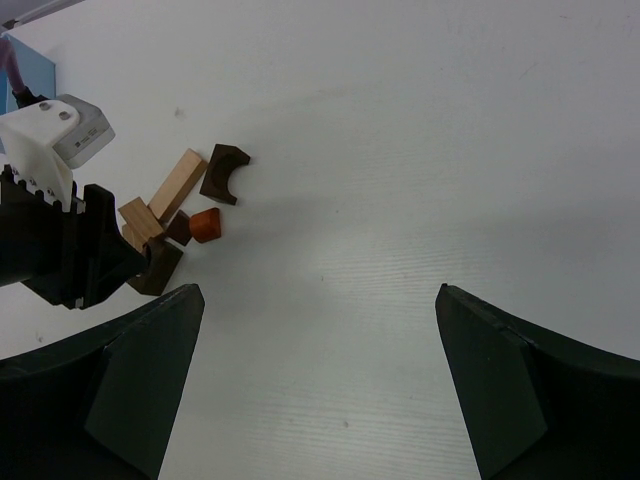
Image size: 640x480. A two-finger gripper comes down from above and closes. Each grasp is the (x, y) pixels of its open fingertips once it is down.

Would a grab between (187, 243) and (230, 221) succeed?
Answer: Yes

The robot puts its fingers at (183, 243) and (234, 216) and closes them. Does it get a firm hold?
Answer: Yes

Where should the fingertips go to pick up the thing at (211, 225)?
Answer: [[187, 234], [228, 217]]

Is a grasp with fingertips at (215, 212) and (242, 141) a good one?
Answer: Yes

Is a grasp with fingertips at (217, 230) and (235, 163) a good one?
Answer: No

